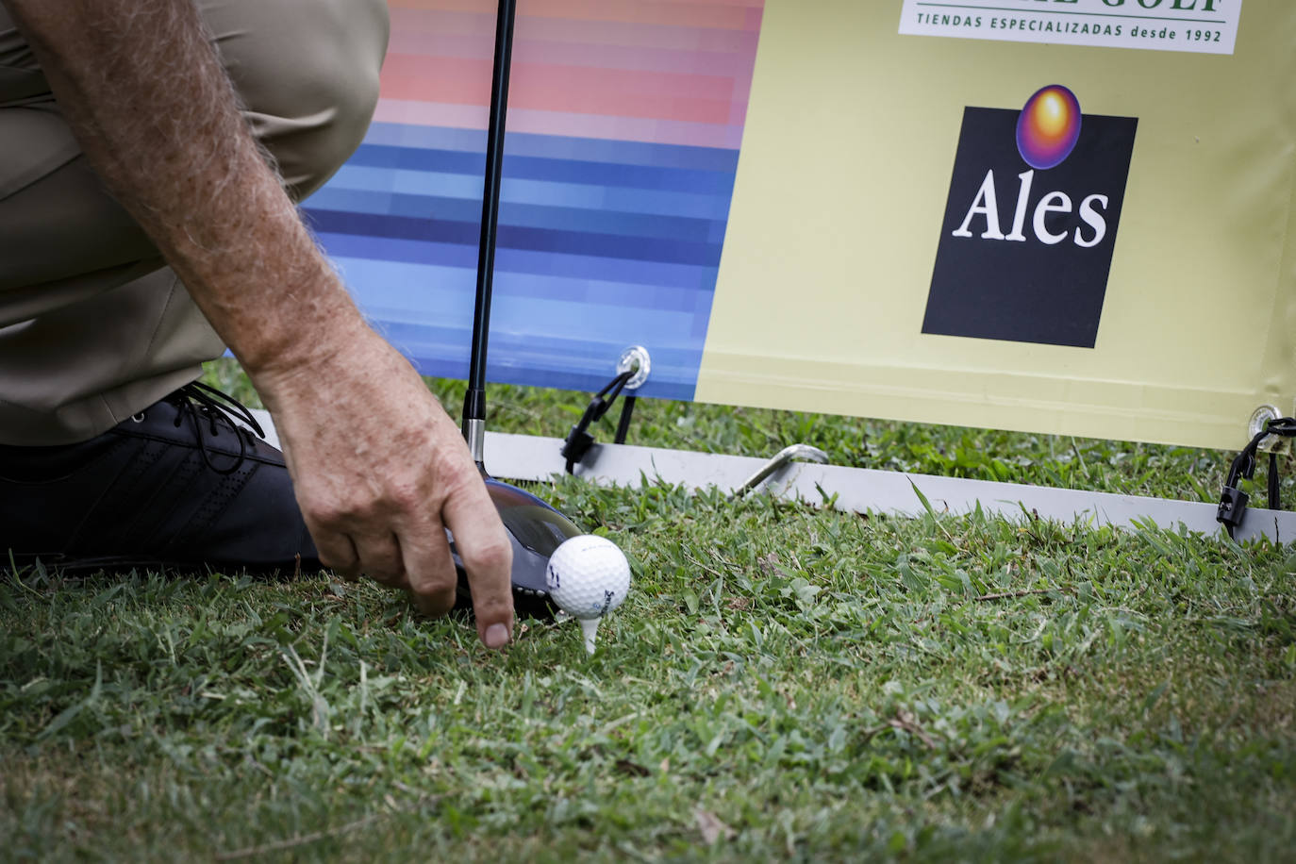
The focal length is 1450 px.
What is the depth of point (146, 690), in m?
0.688
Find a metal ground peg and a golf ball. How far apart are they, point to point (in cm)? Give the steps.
Metal ground peg: at (782, 464), depth ≈ 103.9 cm
Golf ball: at (588, 576), depth ≈ 72.9 cm
Offset in the image plane ≈ 13.6 cm
Depth offset = 103.9 - 72.9 = 31.0 cm
Distance = √(offset in the image plane² + depth offset²) = √(13.6² + 31.0²) = 33.9 cm
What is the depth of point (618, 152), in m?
1.105
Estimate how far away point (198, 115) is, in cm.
65.4
